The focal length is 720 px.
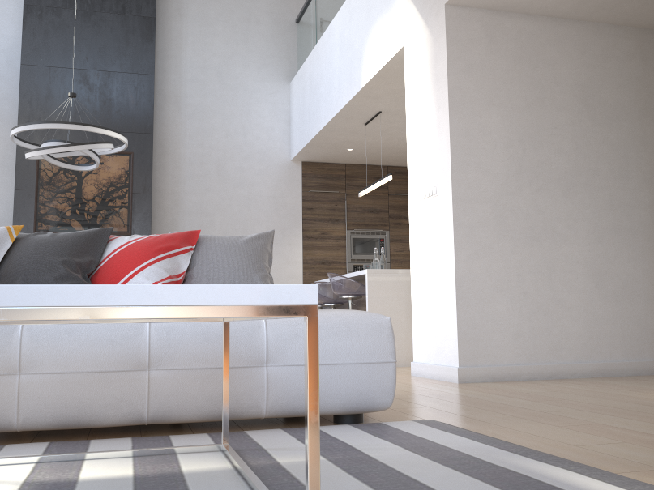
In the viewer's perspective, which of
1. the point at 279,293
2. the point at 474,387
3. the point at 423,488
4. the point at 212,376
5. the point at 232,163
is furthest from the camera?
the point at 232,163

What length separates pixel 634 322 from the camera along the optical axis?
489cm

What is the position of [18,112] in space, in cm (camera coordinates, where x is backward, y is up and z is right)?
(-824, 152, -353)

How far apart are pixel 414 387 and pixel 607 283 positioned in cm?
162

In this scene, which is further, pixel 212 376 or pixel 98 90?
pixel 98 90

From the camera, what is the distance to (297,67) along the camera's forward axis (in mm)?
9537

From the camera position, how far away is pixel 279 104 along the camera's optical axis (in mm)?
9418

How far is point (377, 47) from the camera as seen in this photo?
6094 mm

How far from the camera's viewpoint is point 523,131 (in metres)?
4.82

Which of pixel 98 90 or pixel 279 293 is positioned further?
pixel 98 90

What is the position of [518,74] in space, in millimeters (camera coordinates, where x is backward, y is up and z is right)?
(-4861, 1166, 1311)

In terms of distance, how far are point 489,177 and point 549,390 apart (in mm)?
1480

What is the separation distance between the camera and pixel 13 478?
6.00 ft

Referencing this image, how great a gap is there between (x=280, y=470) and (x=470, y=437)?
28.8 inches

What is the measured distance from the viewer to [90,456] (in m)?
2.06

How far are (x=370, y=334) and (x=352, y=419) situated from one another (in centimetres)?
34

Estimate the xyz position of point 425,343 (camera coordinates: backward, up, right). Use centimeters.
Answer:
(-503, -68, 69)

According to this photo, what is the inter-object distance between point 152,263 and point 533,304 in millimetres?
2629

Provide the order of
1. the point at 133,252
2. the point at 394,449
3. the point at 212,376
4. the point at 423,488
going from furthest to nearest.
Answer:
1. the point at 133,252
2. the point at 212,376
3. the point at 394,449
4. the point at 423,488

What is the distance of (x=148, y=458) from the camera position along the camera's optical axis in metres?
2.07

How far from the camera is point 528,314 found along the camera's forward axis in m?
4.68

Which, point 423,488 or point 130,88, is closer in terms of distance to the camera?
point 423,488

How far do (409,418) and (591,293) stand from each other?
7.99 feet
